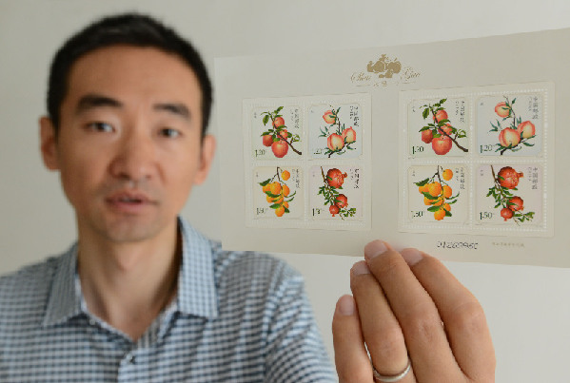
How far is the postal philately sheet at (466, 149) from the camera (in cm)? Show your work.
Opposite edges: (399, 159), (554, 159)
Physical size: about 7.6 cm
Size in the image = 554 - 399 = 155 px
Focal length: about 560 px
Distance = focal length * physical size / size in the image = 560 * 7.6 / 155 = 27.5 cm
